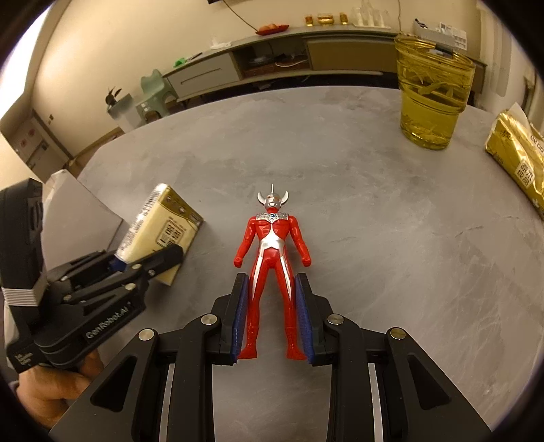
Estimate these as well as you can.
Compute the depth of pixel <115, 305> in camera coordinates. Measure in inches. About 3.5 in from the camera.
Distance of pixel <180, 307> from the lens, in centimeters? Estimated at 16.1 cm.
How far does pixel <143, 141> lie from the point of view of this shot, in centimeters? Pixel <143, 141> sits about 39.3 cm away.
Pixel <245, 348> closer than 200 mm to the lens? Yes.
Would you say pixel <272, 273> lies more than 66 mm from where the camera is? Yes.
